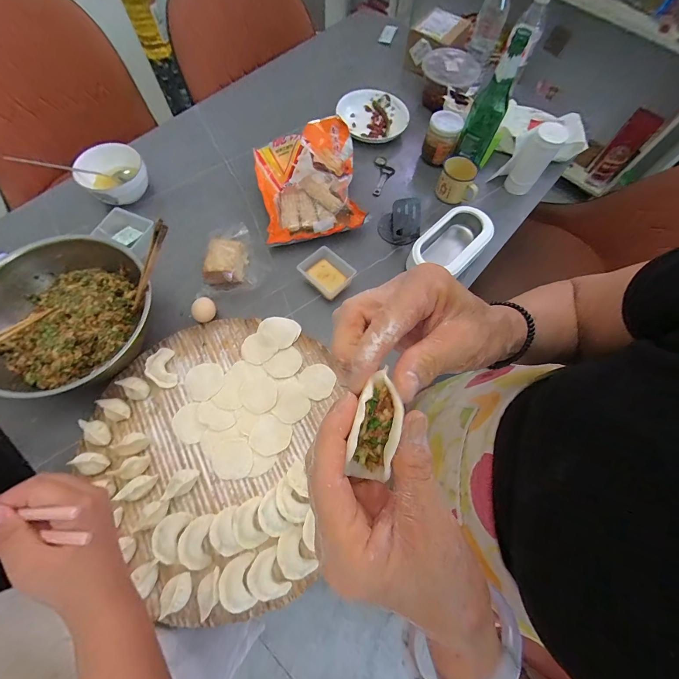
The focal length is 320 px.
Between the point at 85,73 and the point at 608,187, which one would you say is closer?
the point at 85,73

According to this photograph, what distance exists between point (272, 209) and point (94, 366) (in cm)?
42.7

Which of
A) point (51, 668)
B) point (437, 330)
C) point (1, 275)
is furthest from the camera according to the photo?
point (1, 275)

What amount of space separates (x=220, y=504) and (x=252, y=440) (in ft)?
0.319

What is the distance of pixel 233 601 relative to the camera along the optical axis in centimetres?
40.5

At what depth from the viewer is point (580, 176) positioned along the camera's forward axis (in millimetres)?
1652

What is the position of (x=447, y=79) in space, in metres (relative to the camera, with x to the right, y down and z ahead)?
(0.257, -0.622, 0.755)

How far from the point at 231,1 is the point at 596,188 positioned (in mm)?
1856

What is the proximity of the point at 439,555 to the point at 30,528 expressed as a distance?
272mm

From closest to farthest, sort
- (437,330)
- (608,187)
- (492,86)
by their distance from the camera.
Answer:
1. (437,330)
2. (492,86)
3. (608,187)

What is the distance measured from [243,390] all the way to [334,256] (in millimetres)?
298

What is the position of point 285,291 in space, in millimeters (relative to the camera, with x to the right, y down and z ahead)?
(-105, -93, 613)

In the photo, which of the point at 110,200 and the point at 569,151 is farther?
the point at 569,151

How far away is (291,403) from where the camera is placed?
1.691 ft

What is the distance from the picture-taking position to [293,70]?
1.017 meters

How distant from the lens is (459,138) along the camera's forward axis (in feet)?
2.270

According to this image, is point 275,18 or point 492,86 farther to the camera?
point 275,18

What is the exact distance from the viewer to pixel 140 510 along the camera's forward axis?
1.458 ft

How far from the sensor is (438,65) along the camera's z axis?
0.765 meters

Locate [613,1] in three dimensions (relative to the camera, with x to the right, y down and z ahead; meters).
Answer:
(1.165, -1.439, 1.347)

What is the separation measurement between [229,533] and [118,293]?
42.5 cm

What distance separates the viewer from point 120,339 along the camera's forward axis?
1.704 feet

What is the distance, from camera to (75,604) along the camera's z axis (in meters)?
0.215
